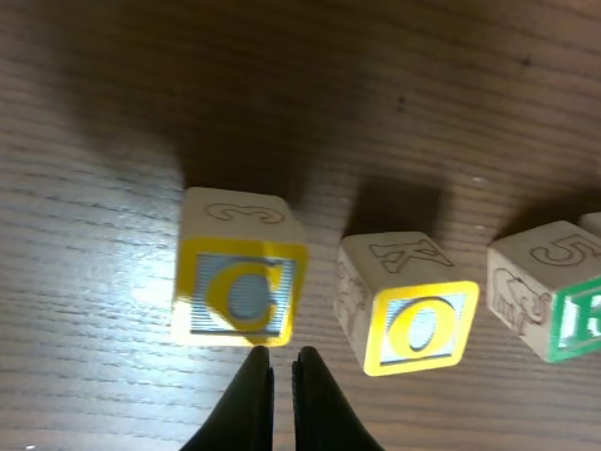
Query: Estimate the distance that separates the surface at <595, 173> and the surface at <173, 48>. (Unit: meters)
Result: approximately 0.140 m
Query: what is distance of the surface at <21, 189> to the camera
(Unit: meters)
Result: approximately 0.101 m
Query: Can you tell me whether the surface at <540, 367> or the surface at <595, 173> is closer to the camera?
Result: the surface at <595, 173>
